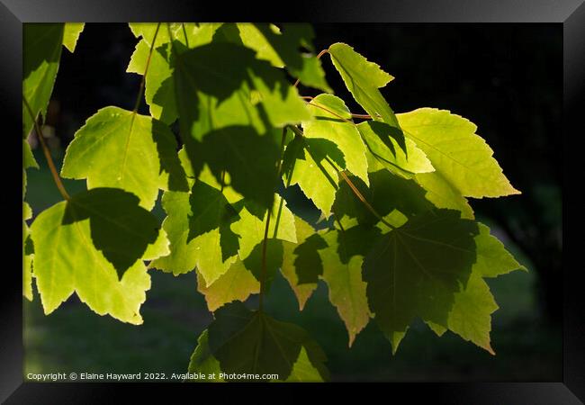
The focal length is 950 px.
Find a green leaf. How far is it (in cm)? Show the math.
Location: (233, 113)
Edges: (206, 45), (269, 205)
Size in the image = sqrt((269 - 206)^2 + (205 - 45)^2) = 172 px
Actual size ≈ 8.7 cm
Distance from the camera = focal length * actual size / size in the image = 950 * 8.7 / 172 = 48.1 cm
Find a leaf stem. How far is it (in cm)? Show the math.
Location: (267, 228)
Edges: (258, 309), (285, 127)
Size in the image = sqrt((285 - 258)^2 + (309 - 127)^2) = 184 px
Actual size ≈ 11.7 cm
Distance from the camera = focal length * actual size / size in the image = 950 * 11.7 / 184 = 60.4 cm
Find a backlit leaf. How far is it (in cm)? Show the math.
Location: (418, 271)
Edges: (379, 325), (458, 213)
Size in the image = sqrt((458 - 379)^2 + (325 - 213)^2) = 137 px
Actual size ≈ 8.6 cm
Distance from the camera = focal length * actual size / size in the image = 950 * 8.6 / 137 = 59.6 cm
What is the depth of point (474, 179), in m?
0.629
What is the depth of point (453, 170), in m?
0.633
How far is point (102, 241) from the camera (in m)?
0.551
